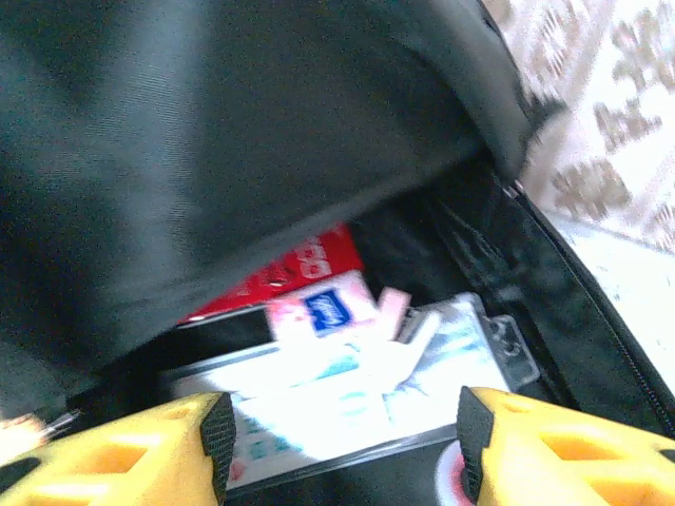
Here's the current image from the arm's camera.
Where along the depth axis is point (x=194, y=224), counting from the camera in cm? No need to be exact. Write numbers in words. -> fourteen centimetres
Along the viewing direction, how far away is point (x=316, y=350) in cm? No need to be exact. Write numbers in words. -> twenty-eight centimetres
How much farther off is point (x=465, y=280) than point (x=206, y=132) in cm? No need to be exact. Write numbers in words. -> nineteen centimetres
How far away does point (x=173, y=254) sit from the point where this was shot in cm? No need to be exact. Write numbers in words. -> fifteen centimetres
How far from the camera would you say point (x=334, y=28) is in cm? No need to be exact. Write numbers in words. -> thirteen centimetres
Estimate how far from the lens point (x=655, y=276) is. Measure in cm. No need to be exact. Write numbers in words. -> thirty-five centimetres
